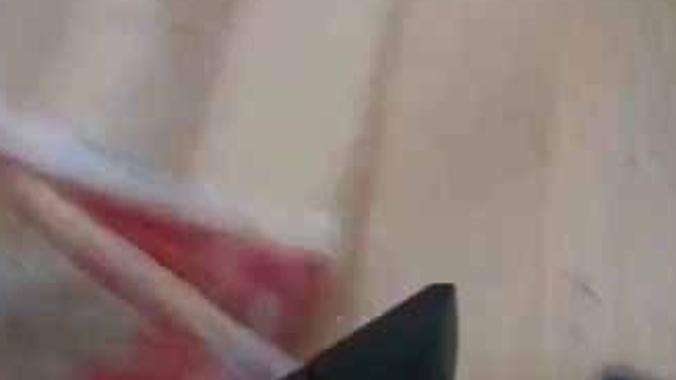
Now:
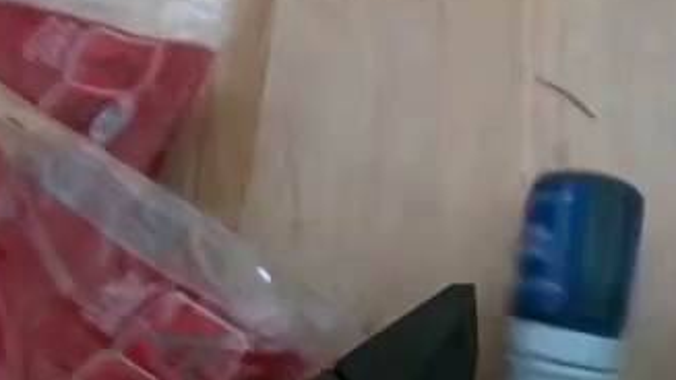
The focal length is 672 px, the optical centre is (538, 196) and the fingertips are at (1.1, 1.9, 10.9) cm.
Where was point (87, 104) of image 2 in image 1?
[242, 299]
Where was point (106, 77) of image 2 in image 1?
[254, 279]
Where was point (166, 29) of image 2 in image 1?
[295, 242]
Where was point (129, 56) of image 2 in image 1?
[269, 263]
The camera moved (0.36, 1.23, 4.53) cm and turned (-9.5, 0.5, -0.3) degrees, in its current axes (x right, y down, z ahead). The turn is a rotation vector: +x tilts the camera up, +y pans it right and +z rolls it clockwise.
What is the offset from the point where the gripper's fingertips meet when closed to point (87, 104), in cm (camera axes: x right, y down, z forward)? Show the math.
Match in image 1: (242, 299)
Lens distortion: small
Corrected for the turn = (242, 299) rotated by (9.5, -0.5, 0.3) degrees = (238, 185)
Shift in x = 238 - 87 = 151 px
Pixels from centre = 238 - 538 = -300 px
Depth = (focal length · move right - pixels from centre · move ahead) / shift = (672 · 0.36 - (-300) · 4.53) / 151 = (241.92 - (-1359)) / 151 = 1600.92 / 151 = 10.6 cm
Right of the camera = (x - centre x) · depth / focal length = (87 - 538) · 10.6 / 672 = -7.1 cm
Down from the camera = (y - centre y) · depth / focal length = (104 - 196) · 10.6 / 672 = -1.5 cm
Offset = (right, down, depth) - fingertips = (-7.1, -1.5, 10.6) - (1.1, 1.9, 10.9) = (-8.2, -3.4, -0.3) cm
Between the fingers? no
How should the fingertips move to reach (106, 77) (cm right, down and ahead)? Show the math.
Match in image 1: (254, 279)
Lens distortion: small
Corrected for the turn = (254, 279) rotated by (9.5, -0.5, 0.3) degrees = (249, 166)
Shift in x = 249 - 106 = 143 px
Pixels from centre = 249 - 538 = -289 px
Depth = (focal length · move right - pixels from centre · move ahead) / shift = (672 · 0.36 - (-289) · 4.53) / 143 = (241.92 - (-1309.17)) / 143 = 1551.09 / 143 = 10.8 cm
Right of the camera = (x - centre x) · depth / focal length = (106 - 538) · 10.8 / 672 = -6.9 cm
Down from the camera = (y - centre y) · depth / focal length = (77 - 196) · 10.8 / 672 = -1.9 cm
Offset = (right, down, depth) - fingertips = (-6.9, -1.9, 10.8) - (1.1, 1.9, 10.9) = (-8.0, -3.8, -0.1) cm
Between the fingers? no
